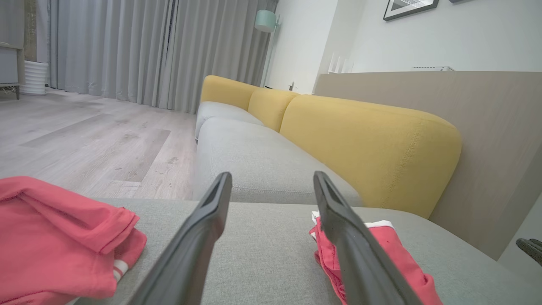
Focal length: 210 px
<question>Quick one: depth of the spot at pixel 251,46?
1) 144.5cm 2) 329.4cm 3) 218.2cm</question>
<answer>2)</answer>
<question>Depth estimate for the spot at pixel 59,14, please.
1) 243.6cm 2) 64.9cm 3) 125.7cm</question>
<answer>1)</answer>
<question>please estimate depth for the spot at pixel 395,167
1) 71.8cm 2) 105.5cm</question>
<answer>1)</answer>
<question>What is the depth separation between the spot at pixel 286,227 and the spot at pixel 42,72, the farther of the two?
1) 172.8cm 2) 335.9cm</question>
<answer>1)</answer>
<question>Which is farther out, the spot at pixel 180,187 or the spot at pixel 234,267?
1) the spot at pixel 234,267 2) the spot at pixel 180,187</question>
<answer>2)</answer>
